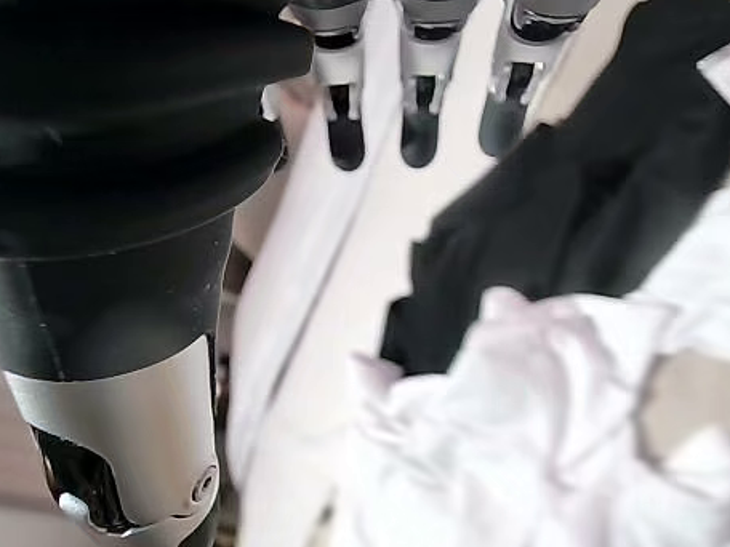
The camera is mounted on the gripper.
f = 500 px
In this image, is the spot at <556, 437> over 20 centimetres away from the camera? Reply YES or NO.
YES
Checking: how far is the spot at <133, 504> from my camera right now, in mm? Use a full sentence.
The estimated depth of the spot at <133, 504> from the camera is 85 millimetres.
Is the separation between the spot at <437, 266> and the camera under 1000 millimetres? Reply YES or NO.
YES
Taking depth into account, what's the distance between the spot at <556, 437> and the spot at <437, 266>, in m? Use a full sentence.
In the real scene, the spot at <556, 437> and the spot at <437, 266> are separated by 0.20 metres, point to point.
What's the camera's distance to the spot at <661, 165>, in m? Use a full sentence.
The camera sees the spot at <661, 165> at a depth of 0.36 metres.
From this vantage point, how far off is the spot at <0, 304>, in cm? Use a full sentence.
The estimated depth of the spot at <0, 304> from the camera is 6 centimetres.
